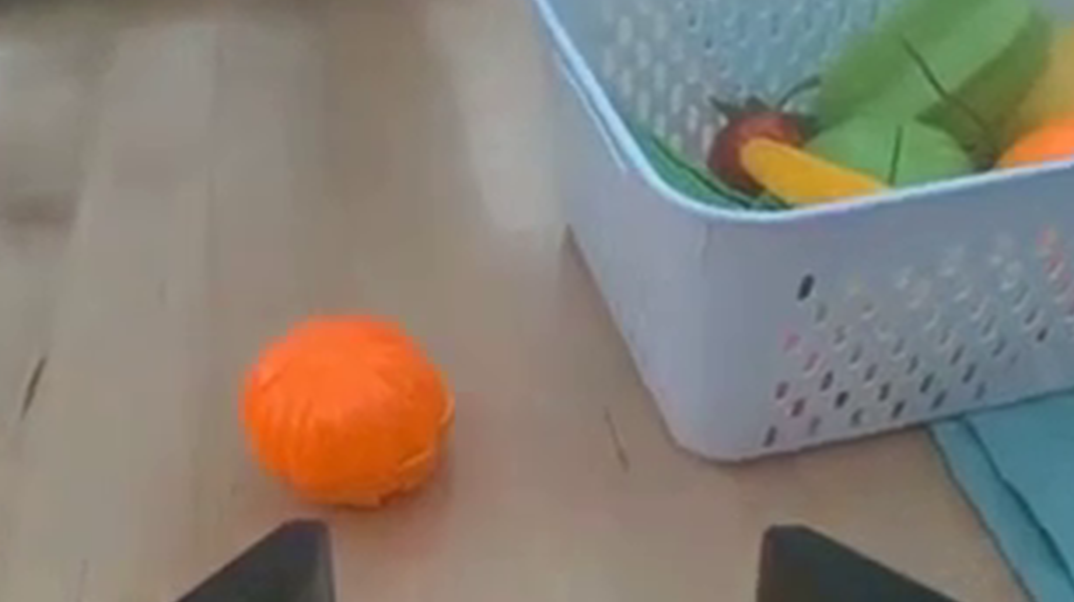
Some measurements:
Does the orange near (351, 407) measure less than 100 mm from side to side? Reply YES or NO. YES
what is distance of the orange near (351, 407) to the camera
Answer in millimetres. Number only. 277
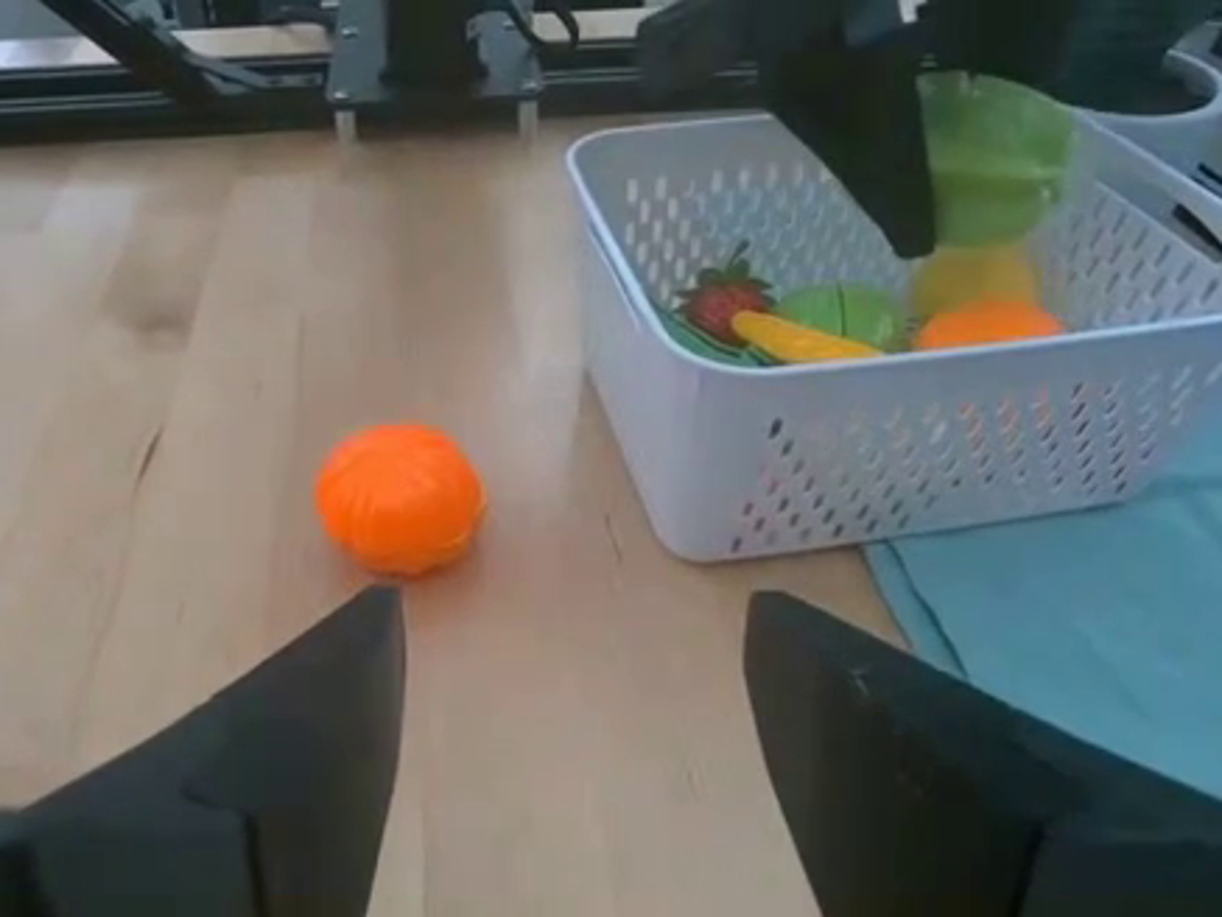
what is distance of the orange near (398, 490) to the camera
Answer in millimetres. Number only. 277
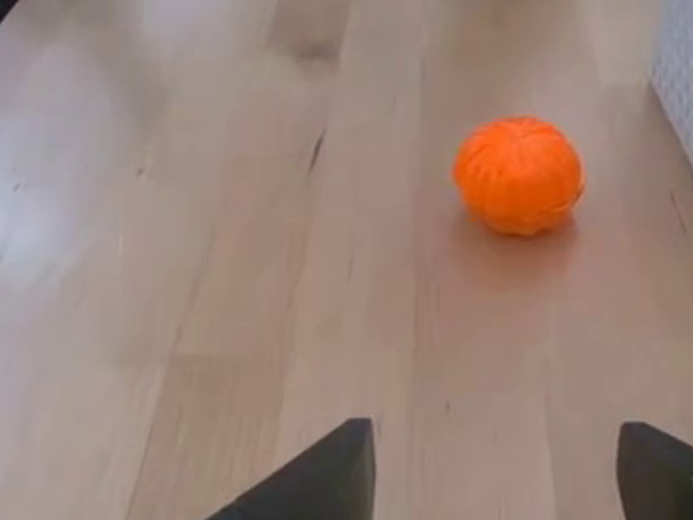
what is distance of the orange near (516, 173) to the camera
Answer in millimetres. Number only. 255
